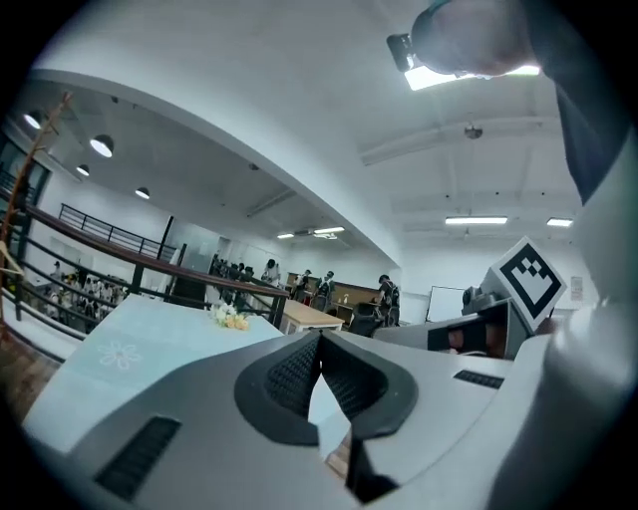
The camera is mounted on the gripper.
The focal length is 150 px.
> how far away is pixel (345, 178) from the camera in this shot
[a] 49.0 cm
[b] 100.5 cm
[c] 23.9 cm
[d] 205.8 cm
[d]
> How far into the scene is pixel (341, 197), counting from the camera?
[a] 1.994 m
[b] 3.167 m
[a]
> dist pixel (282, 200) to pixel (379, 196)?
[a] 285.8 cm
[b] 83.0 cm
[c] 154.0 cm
[a]
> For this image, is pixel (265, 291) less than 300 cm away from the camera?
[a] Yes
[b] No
[a]
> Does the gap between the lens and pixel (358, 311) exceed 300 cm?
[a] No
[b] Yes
[a]
